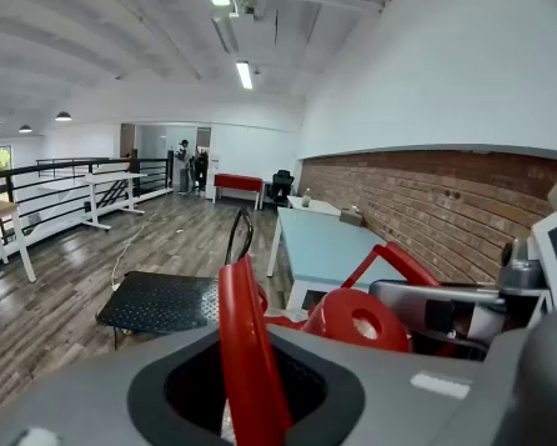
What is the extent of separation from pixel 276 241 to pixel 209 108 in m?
4.69

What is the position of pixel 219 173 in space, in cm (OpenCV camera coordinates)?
(-160.6, -140.9, 493.1)

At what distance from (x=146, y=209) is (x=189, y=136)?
292.8 centimetres

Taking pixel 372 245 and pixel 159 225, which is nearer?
pixel 372 245

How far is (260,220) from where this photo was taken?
151.58 inches

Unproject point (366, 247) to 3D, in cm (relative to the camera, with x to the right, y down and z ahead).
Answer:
(55.5, 15.1, 116.0)

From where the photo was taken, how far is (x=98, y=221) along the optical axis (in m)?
2.13

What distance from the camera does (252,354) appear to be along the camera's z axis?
0.228 feet

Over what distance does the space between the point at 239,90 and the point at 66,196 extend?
15.604 ft

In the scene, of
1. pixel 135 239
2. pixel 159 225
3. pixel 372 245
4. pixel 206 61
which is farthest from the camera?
pixel 206 61

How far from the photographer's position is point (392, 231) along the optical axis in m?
1.32

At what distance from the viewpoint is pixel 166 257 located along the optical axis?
1816 millimetres

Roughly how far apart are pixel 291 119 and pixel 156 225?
426.9 centimetres

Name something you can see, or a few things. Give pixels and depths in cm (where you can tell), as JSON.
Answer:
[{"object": "red handle", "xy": [250, 386]}, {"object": "cart", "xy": [156, 299], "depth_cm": 105.6}, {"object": "cap", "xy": [356, 317]}]

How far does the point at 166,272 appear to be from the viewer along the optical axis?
5.181 feet

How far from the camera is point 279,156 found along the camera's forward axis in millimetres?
5021

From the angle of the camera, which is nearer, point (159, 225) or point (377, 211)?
point (377, 211)

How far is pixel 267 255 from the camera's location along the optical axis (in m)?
2.43
